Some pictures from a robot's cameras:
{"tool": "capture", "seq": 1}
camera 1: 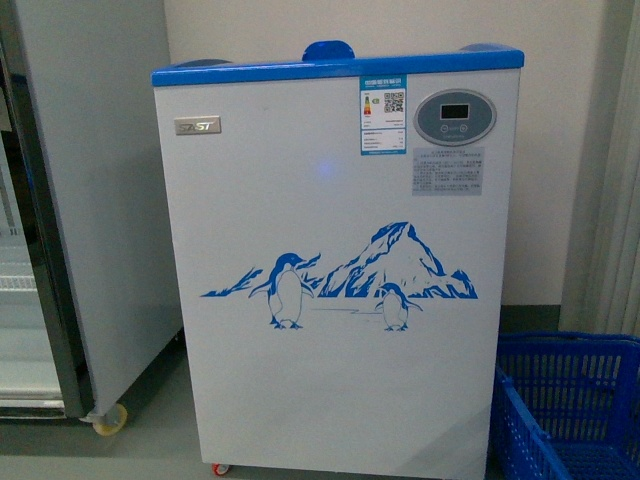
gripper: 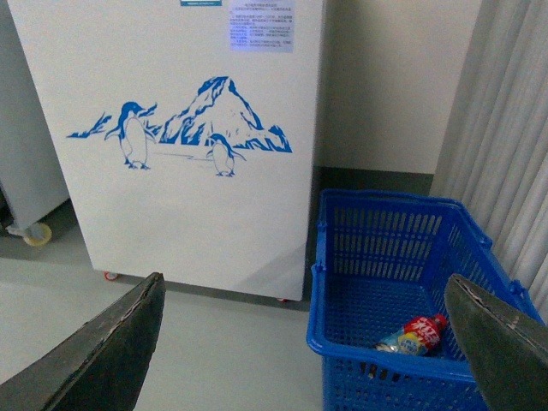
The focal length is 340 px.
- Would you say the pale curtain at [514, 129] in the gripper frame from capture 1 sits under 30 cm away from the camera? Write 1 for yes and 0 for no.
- 0
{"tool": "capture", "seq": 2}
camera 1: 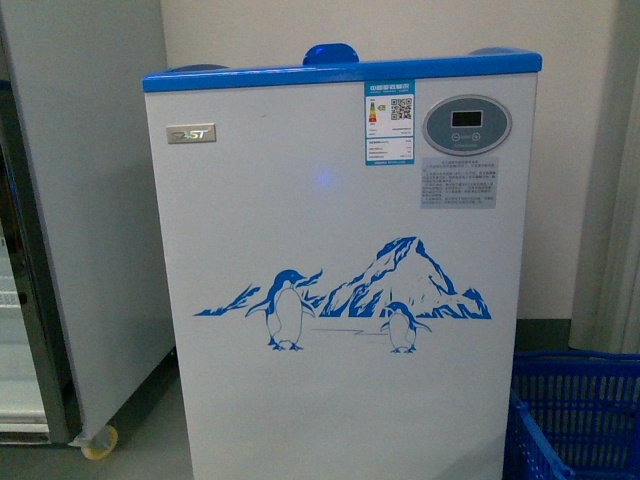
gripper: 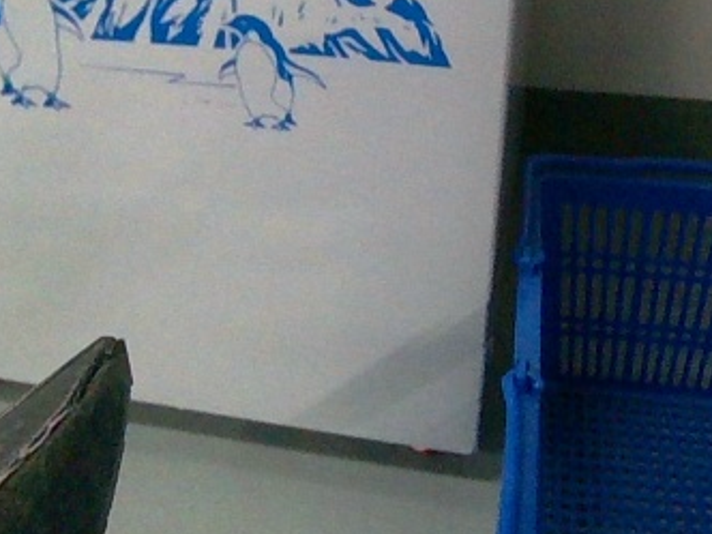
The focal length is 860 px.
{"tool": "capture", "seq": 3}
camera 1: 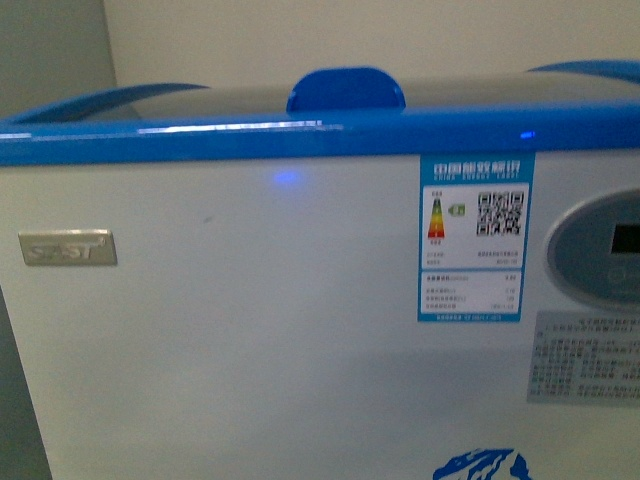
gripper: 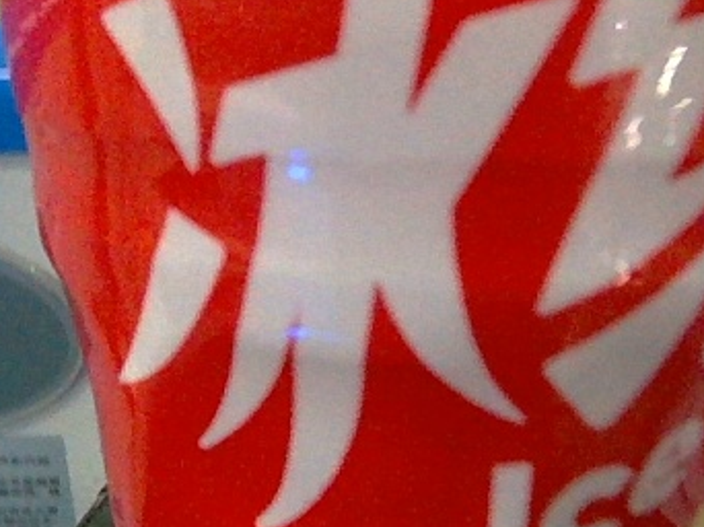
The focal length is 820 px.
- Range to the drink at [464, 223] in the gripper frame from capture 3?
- About 5.7 cm.
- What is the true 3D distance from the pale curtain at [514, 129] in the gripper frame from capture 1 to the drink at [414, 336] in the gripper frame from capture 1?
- Somewhere around 43.1 cm.
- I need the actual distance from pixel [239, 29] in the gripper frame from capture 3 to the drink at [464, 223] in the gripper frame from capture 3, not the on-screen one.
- Approximately 2.0 cm.
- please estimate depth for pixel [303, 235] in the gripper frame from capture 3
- Its depth is about 5.7 cm.
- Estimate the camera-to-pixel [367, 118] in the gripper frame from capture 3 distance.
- About 5.5 cm.
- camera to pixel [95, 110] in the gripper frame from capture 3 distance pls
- Around 6.0 cm.
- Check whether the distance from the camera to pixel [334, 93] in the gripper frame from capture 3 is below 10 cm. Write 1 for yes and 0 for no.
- 1
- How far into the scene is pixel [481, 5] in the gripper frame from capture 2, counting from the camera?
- It's roughly 52.1 cm from the lens.
